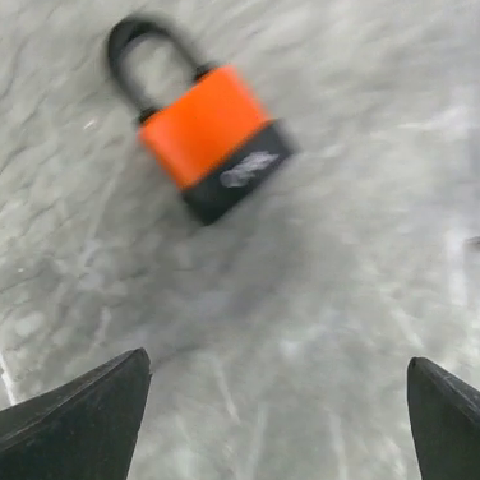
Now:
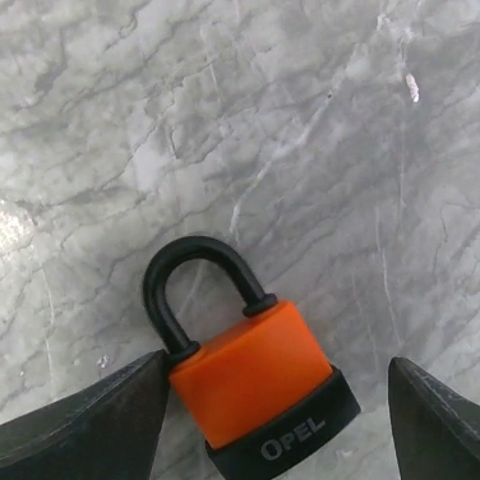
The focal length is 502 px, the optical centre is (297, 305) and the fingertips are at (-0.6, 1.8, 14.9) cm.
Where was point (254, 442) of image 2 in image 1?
[214, 175]
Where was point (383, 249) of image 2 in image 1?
[306, 45]
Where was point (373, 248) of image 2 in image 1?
[298, 44]
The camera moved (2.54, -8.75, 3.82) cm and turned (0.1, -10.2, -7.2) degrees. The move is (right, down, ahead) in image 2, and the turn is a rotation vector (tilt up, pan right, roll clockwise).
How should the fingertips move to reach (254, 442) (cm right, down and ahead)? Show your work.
In image 1: (214, 175)
Lens distortion: small
With the camera's turn undone = (214, 175) rotated by (-0.1, 10.2, 7.2) degrees = (321, 174)
Shift in y = 174 − 442 = -268 px
Pixels from centre = 174 − 305 = -131 px
Depth = (focal length × move down − pixels from centre × move ahead) ÷ shift = (502 × (-8.75) − (-131) × 3.82) ÷ (-268) = (-4392.5 − (-500.42)) ÷ (-268) = -3892.08 ÷ (-268) = 14.5 cm
Right of the camera = (x − centre x) × depth ÷ focal length = (254 − 297) × 14.5 ÷ 502 = -1.2 cm
Down from the camera = (y − centre y) × depth ÷ focal length = (442 − 305) × 14.5 ÷ 502 = 4.0 cm
From the fingertips = (right, down, depth) − fingertips = (-1.2, 4.0, 14.5) − (-0.6, 1.8, 14.9) = (-0.6, 2.2, -0.4) cm
Between the fingers? maybe
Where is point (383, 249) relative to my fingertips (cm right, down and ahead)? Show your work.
In image 1: (306, 45)
Lens distortion: small
With the camera's turn undone = (306, 45) rotated by (-0.1, 10.2, 7.2) degrees = (430, 49)
Shift in y = 49 − 249 = -200 px
Pixels from centre = 49 − 305 = -256 px
Depth = (focal length × move down − pixels from centre × move ahead) ÷ shift = (502 × (-8.75) − (-256) × 3.82) ÷ (-200) = (-4392.5 − (-977.92)) ÷ (-200) = -3414.58 ÷ (-200) = 17.1 cm
Right of the camera = (x − centre x) × depth ÷ focal length = (383 − 297) × 17.1 ÷ 502 = 2.9 cm
Down from the camera = (y − centre y) × depth ÷ focal length = (249 − 305) × 17.1 ÷ 502 = -1.9 cm
From the fingertips = (right, down, depth) − fingertips = (2.9, -1.9, 17.1) − (-0.6, 1.8, 14.9) = (3.5, -3.7, 2.2) cm
Between the fingers? no
